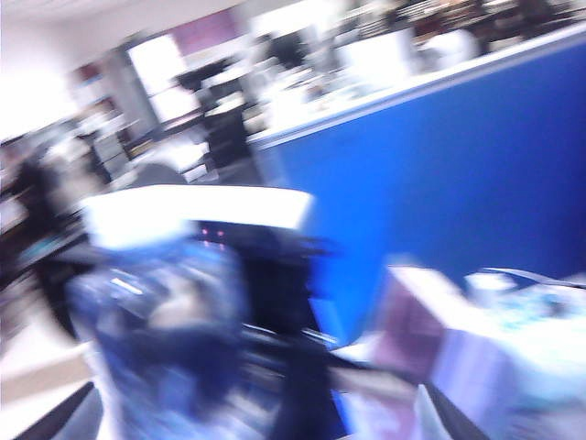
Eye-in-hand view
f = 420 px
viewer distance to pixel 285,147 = 24.9 inches.
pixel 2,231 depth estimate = 101.9 inches.
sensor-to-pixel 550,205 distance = 29.3 inches.
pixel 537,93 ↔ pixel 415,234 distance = 11.6 inches.
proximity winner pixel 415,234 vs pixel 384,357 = Pixel 384,357.
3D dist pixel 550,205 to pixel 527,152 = 4.6 inches.
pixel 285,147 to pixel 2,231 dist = 105.3 inches.
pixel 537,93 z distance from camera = 26.4 inches.
